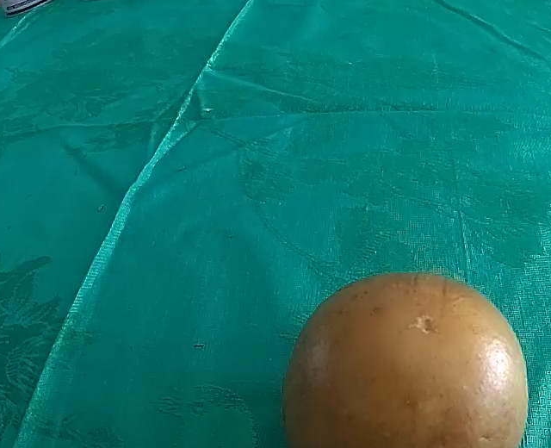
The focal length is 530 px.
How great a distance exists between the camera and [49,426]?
5.00 inches

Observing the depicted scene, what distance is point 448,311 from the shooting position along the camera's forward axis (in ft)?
0.28

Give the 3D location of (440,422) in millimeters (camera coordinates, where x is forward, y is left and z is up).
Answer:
(76, -26, -31)

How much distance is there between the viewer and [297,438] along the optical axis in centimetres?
9.0

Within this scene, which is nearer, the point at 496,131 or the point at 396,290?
the point at 396,290

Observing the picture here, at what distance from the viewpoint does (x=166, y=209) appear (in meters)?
0.18

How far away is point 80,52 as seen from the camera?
323mm

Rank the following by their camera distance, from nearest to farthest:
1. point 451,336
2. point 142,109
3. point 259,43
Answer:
1. point 451,336
2. point 142,109
3. point 259,43

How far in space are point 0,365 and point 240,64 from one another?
0.594 feet

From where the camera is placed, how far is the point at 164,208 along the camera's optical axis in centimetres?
18.5

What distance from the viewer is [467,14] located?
11.49 inches

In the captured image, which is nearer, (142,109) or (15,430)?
(15,430)

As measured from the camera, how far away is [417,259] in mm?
150

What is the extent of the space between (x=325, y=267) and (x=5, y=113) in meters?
0.23

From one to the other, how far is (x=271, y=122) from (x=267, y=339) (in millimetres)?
106

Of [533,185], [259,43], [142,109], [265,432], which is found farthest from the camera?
[259,43]

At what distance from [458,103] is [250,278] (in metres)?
0.12

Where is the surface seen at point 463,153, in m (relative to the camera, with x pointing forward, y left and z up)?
(0.186, -0.068, 0.027)

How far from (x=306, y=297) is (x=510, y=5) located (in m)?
0.27

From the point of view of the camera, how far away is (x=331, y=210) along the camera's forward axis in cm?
17.0

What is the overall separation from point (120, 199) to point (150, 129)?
1.81 inches

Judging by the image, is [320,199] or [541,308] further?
[320,199]

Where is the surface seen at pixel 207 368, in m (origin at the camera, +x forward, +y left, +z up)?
(0.133, 0.018, -0.036)
